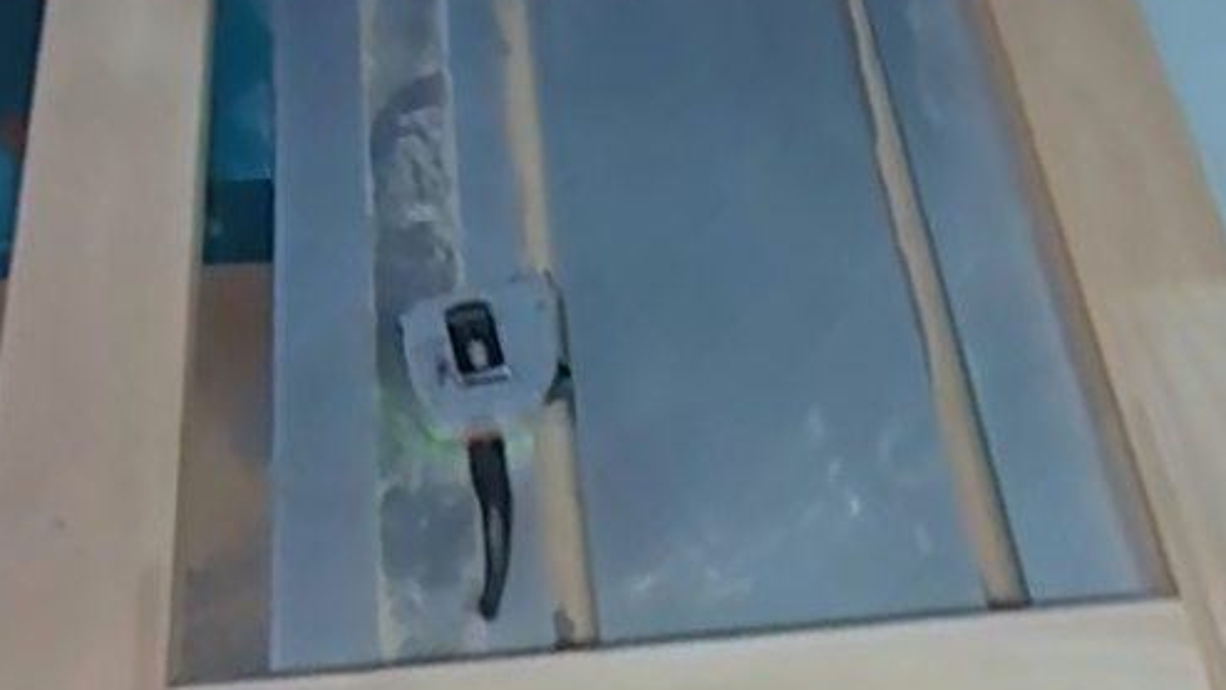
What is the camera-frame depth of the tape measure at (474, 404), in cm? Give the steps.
Edge pixels: (425, 299), (498, 614)
Actual span across the view ~ 12.1 cm
Apparent span = sqrt((498 - 425)**2 + (614 - 299)**2) = 323 px
Focal length ~ 1450 px
Distance = focal length * actual span / apparent span = 1450 * 12.1 / 323 = 54.3 cm
